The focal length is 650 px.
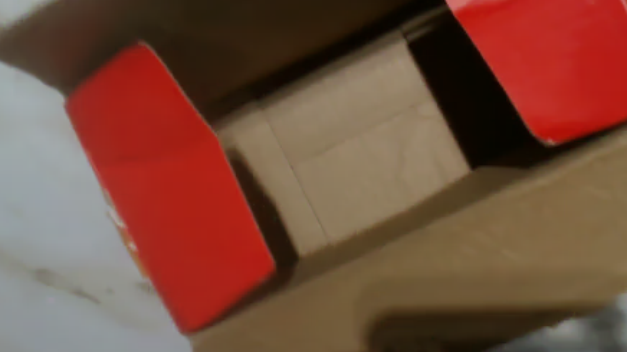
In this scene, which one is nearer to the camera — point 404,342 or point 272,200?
point 404,342

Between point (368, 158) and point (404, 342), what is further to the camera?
point (368, 158)

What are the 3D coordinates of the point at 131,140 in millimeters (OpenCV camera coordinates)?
(-75, -15, 268)

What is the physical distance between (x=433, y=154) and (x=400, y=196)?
33 millimetres

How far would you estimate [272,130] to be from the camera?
0.41 meters

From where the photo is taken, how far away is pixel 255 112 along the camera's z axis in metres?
0.41

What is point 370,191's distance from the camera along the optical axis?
0.41m

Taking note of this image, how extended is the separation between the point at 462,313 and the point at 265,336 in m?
0.08

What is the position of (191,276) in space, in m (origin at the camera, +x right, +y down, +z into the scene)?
(-0.050, 0.041, 0.265)

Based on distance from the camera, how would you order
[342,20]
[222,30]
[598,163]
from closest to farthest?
[598,163], [222,30], [342,20]

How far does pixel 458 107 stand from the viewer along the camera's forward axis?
0.40 meters

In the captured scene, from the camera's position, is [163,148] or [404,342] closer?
[404,342]

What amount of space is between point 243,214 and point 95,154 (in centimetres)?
7.2

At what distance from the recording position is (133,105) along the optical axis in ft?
0.86

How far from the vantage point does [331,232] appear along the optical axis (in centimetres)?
40.7

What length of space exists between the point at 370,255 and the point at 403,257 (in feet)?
0.05

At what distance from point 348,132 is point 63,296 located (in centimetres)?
21.6

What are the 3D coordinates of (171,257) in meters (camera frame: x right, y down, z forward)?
(-0.059, 0.034, 0.268)

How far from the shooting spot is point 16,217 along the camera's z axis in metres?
0.43

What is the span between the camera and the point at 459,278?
24.6 centimetres

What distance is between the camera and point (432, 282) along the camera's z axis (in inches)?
9.76

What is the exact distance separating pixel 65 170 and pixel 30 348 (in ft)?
0.40

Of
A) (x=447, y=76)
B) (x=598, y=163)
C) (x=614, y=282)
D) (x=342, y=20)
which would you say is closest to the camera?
(x=614, y=282)
